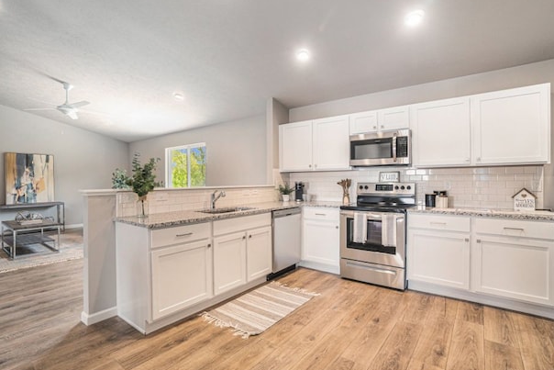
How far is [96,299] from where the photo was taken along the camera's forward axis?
2.47m

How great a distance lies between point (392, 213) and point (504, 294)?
4.01ft

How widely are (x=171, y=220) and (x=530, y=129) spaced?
349 centimetres

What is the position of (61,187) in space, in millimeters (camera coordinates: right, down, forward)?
(-5805, 69, 7425)

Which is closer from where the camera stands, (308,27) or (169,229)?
(169,229)

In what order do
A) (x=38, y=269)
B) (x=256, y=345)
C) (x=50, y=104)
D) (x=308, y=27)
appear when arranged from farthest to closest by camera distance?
(x=50, y=104) → (x=38, y=269) → (x=308, y=27) → (x=256, y=345)

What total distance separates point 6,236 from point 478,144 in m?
7.75

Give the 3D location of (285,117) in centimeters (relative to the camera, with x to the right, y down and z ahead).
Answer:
(15, -117, 476)

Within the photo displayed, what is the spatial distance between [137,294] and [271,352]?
1.22 metres

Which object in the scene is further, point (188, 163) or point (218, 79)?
point (188, 163)

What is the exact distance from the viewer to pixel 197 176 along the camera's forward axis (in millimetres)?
6778

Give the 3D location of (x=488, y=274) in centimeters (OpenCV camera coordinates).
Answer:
(206, 87, 266)

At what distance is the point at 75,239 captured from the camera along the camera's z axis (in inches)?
239

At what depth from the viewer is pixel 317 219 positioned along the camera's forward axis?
3.76 metres

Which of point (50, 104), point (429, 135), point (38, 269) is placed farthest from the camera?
point (50, 104)

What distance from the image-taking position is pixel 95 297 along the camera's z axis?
2.46m

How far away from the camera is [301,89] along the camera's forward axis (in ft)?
13.4

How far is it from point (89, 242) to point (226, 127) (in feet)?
13.1

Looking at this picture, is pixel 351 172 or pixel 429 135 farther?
pixel 351 172

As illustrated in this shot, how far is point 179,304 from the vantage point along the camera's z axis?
2.36 meters

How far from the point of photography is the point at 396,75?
341 cm

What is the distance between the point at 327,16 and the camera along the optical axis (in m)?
2.52

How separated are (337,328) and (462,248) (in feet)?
5.08
